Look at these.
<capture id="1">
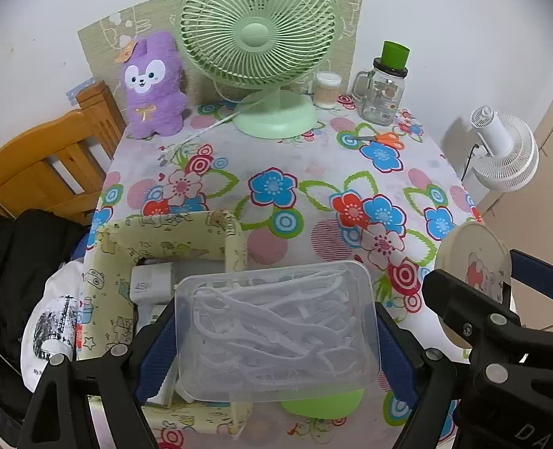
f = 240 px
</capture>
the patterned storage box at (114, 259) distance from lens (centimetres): 22.9
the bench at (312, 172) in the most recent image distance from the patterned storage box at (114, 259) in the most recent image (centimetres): 31.5
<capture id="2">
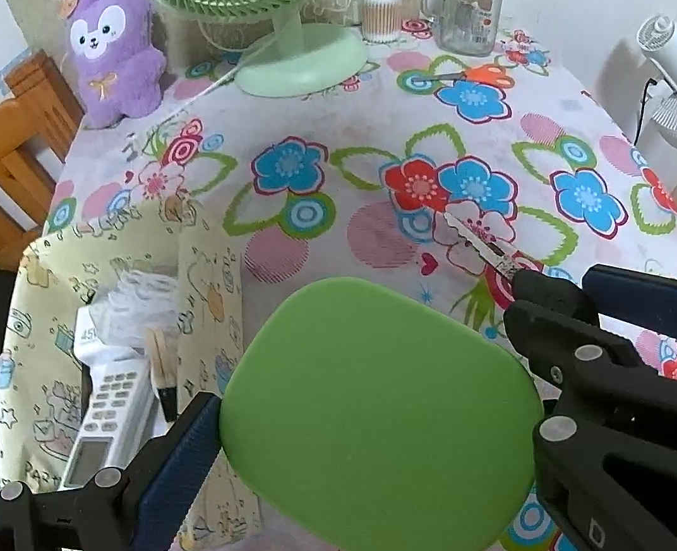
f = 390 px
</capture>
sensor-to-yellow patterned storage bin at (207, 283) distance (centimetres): 21.7
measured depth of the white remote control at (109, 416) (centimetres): 21.4
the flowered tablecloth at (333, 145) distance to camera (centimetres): 37.0
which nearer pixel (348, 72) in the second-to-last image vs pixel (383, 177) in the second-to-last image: pixel (383, 177) in the second-to-last image
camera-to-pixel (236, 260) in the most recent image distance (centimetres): 28.4
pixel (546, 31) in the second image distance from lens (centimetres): 54.3
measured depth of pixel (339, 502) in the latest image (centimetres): 9.0
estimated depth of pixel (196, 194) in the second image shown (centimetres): 36.0
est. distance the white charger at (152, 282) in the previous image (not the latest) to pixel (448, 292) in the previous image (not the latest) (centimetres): 28.1
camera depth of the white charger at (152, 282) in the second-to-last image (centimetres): 25.3
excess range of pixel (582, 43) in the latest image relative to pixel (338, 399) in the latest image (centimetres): 45.9
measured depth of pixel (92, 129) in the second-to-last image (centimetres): 42.7
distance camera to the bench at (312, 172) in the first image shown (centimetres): 38.9
